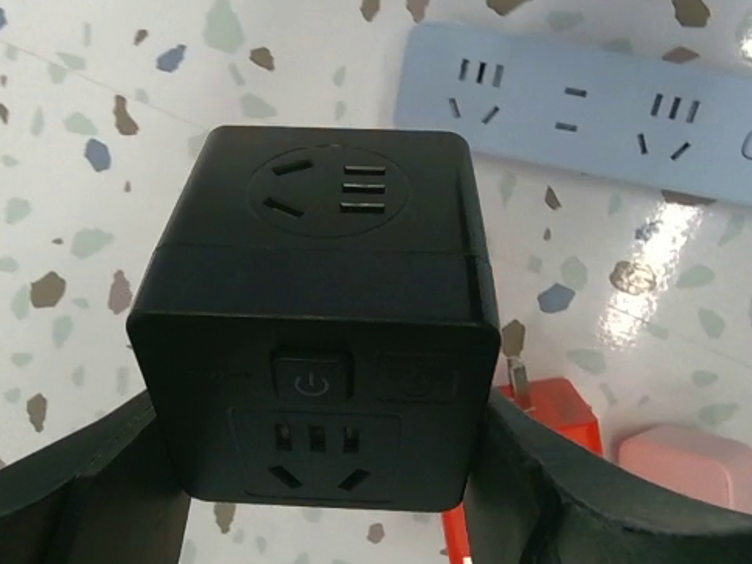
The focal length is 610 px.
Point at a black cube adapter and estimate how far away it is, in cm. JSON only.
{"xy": [320, 257], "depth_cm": 9.9}
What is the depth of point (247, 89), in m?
0.270
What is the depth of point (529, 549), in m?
0.082
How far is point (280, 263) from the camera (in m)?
0.098
